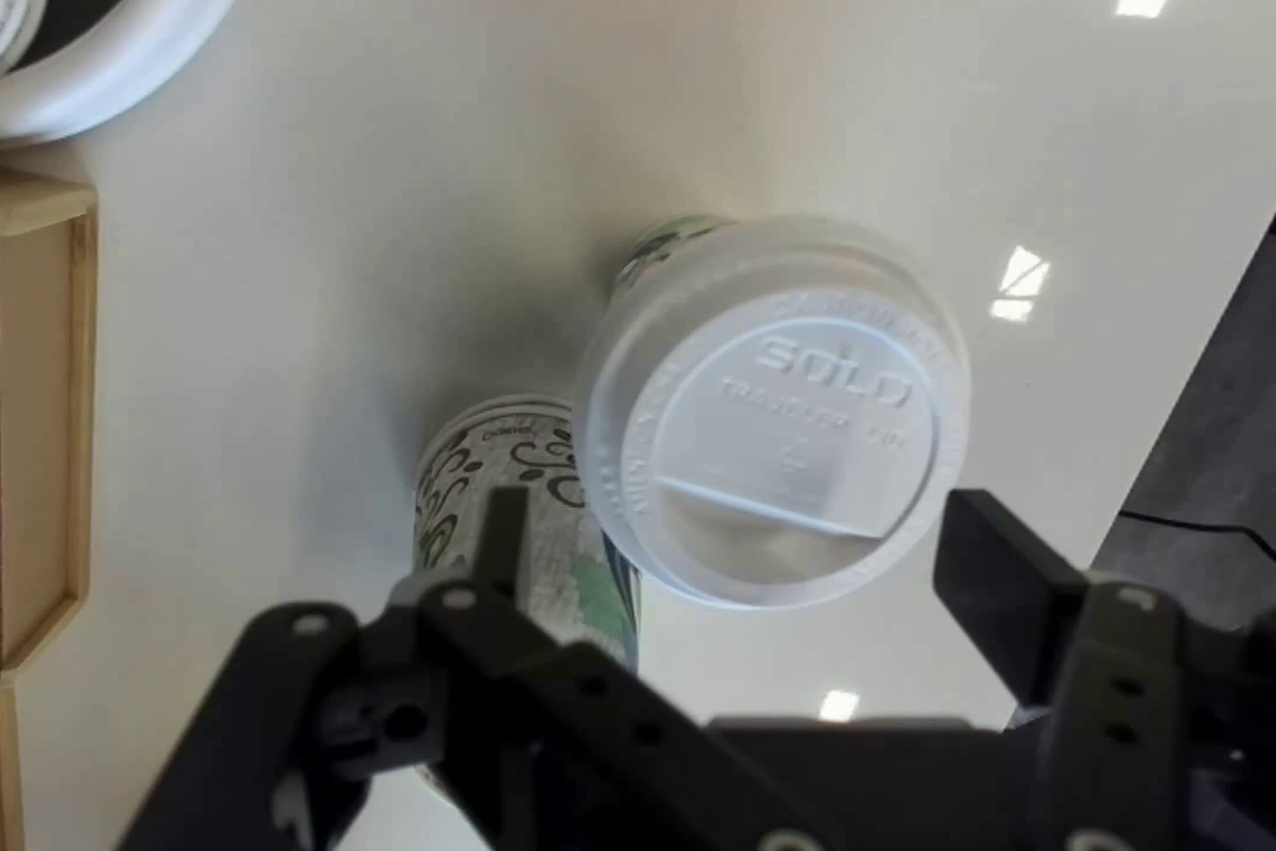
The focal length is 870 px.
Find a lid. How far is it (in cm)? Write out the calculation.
Position in the image: (774, 414)
Edge pixels: (574, 411), (970, 411)
Size in pixels = 970 - 574 = 396 px
True size ~ 8.3 cm
Distance from the camera = focal length * true size / size in pixels = 870 * 8.3 / 396 = 18.2 cm
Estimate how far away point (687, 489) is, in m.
0.185
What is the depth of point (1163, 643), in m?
0.107
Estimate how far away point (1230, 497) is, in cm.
131.0
